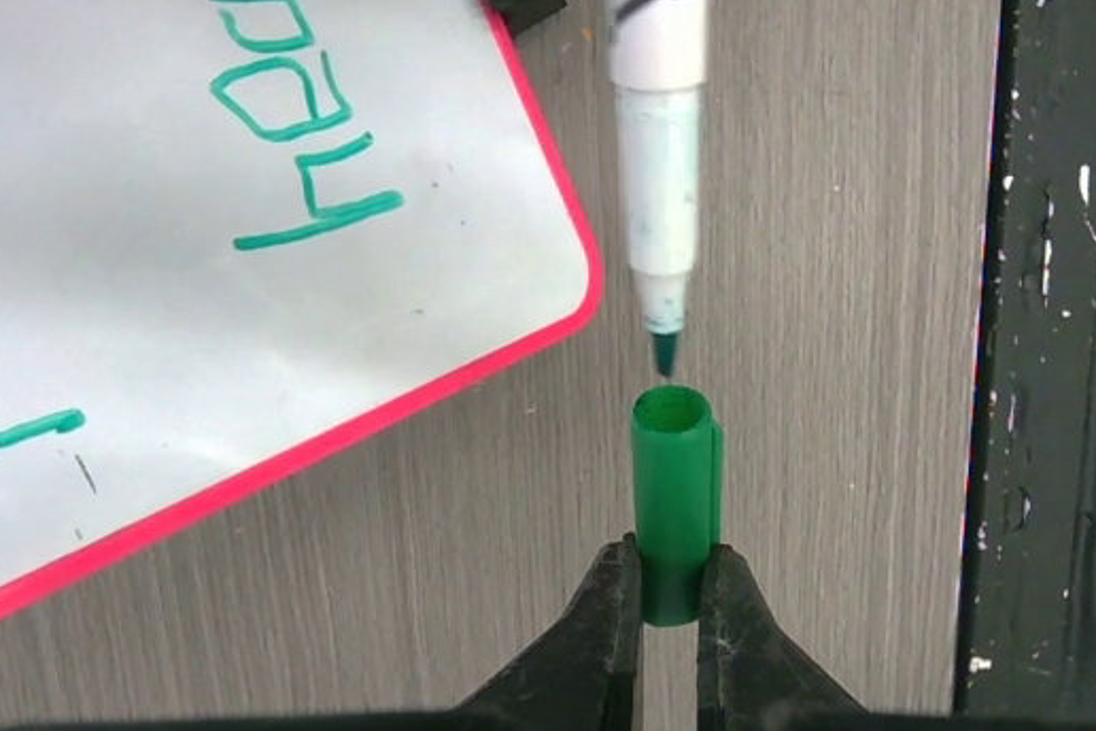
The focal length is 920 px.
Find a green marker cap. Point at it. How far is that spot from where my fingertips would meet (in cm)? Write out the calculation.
Where the fingertips would meet: at (666, 566), depth ~ 14.9 cm
Green marker cap: at (676, 500), depth ~ 12.6 cm
Forward = object depth - fingertip depth = 12.6 - 14.9 = -2.3 cm
Right of the fingertips ~ 0.2 cm
Down from the fingertips ~ -1.2 cm
Total distance = sqrt(forward**2 + right**2 + down**2) = sqrt((-2.3)**2 + 0.2**2 + (-1.2)**2) = 2.6 cm
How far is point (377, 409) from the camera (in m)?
0.26
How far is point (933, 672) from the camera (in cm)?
38.8
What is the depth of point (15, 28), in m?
0.20
